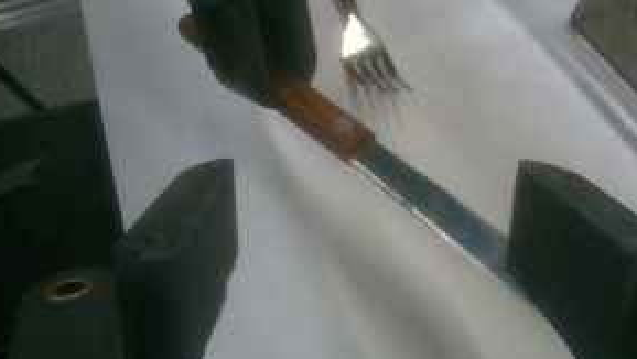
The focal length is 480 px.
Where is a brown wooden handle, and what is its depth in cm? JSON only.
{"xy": [305, 109], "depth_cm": 16.6}
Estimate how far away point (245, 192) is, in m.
0.205
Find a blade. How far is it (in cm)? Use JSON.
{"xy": [441, 212], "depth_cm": 14.7}
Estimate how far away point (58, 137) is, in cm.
34.6
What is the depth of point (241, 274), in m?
0.186
